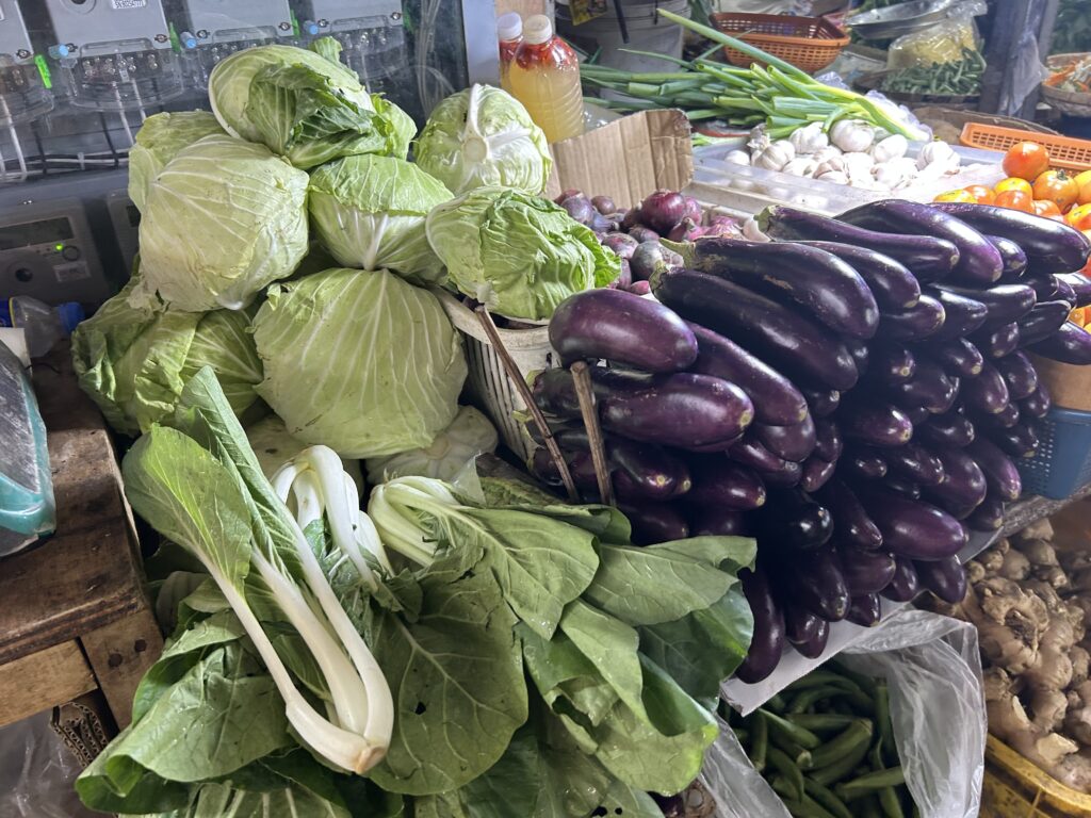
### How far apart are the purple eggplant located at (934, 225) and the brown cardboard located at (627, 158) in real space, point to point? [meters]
~0.668 m

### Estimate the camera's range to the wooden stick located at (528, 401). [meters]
~0.924 m

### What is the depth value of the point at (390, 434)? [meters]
~1.105 m

